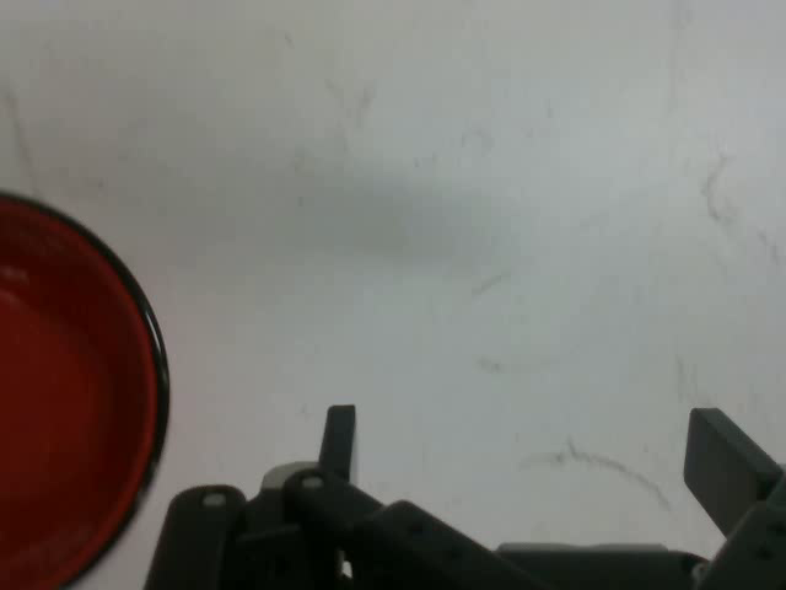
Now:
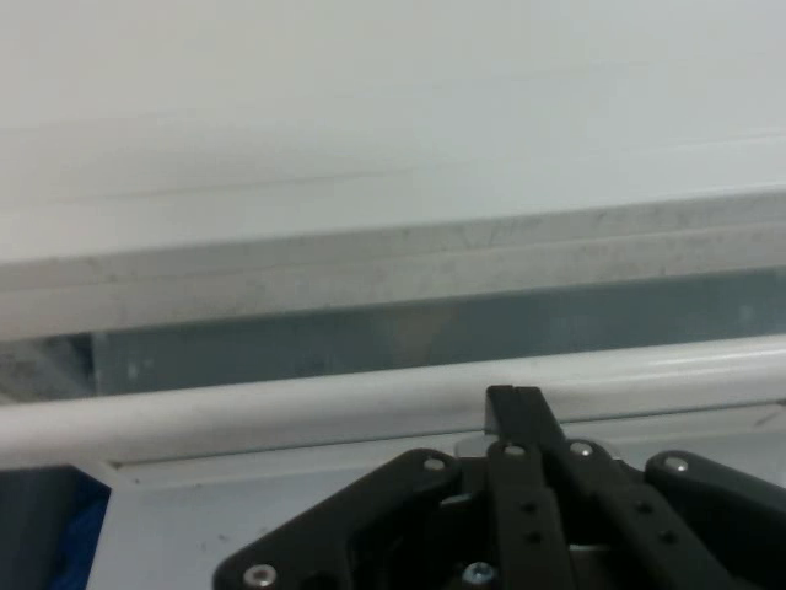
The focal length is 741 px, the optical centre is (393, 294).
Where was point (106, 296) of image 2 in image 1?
out of view
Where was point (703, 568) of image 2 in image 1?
on the gripper
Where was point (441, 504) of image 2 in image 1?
moved
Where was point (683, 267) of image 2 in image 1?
out of view
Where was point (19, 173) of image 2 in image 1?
out of view
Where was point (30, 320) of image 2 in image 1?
out of view
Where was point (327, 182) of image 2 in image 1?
out of view
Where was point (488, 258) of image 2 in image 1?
out of view
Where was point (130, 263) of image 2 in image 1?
out of view
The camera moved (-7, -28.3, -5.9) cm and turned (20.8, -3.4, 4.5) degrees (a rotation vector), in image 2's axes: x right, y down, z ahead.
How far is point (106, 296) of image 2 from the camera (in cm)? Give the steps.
Same point in image 1: out of view, so can't triangulate
Depth: about 25.4 cm
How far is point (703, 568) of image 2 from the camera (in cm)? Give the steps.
Same point in image 1: it moves with the camera, so can't triangulate
Depth: about 9.7 cm
